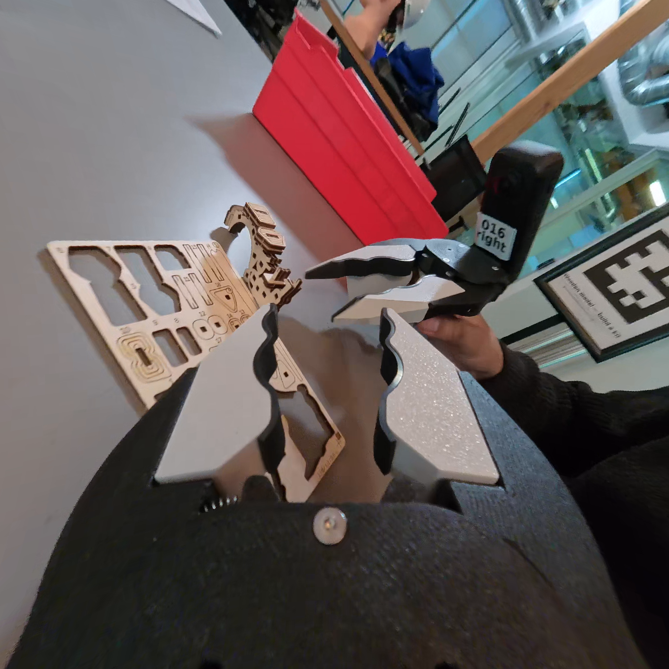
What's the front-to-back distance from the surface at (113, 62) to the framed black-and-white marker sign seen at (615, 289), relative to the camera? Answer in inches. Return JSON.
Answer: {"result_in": 17.5}
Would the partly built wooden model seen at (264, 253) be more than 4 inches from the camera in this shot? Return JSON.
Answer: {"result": true}
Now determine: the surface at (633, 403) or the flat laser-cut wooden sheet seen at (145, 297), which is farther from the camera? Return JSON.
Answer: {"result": "surface at (633, 403)"}
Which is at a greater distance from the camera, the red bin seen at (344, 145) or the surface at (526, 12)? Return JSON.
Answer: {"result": "surface at (526, 12)"}
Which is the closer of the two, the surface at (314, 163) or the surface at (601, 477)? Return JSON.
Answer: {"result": "surface at (601, 477)"}
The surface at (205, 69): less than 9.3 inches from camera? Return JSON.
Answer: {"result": false}
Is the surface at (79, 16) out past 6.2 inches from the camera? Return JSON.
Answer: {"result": true}
